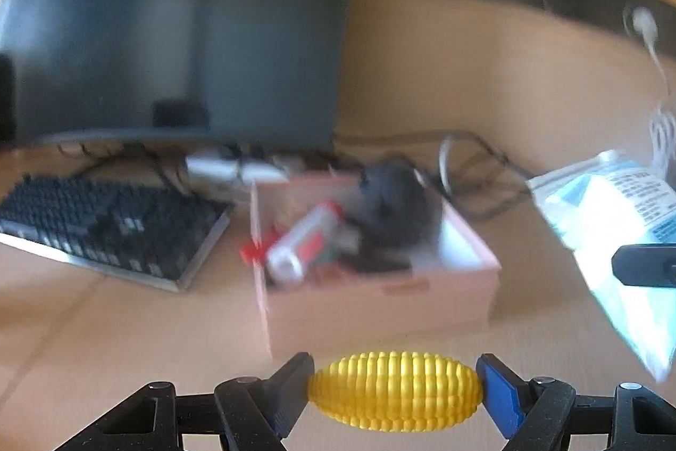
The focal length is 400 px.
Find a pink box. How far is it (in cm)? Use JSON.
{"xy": [392, 297], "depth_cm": 30.3}
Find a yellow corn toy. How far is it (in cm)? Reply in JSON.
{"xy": [395, 391], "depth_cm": 12.4}
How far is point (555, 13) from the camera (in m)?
0.435
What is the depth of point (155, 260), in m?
0.341
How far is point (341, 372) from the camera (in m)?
0.130
